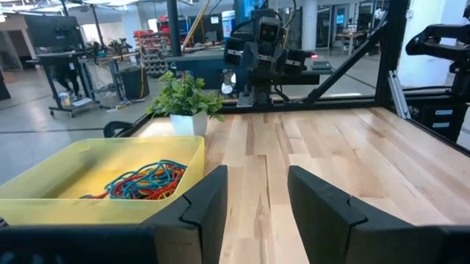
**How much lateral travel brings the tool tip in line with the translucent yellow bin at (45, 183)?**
27.9cm to the left

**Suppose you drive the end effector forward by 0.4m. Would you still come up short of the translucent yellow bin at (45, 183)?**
no

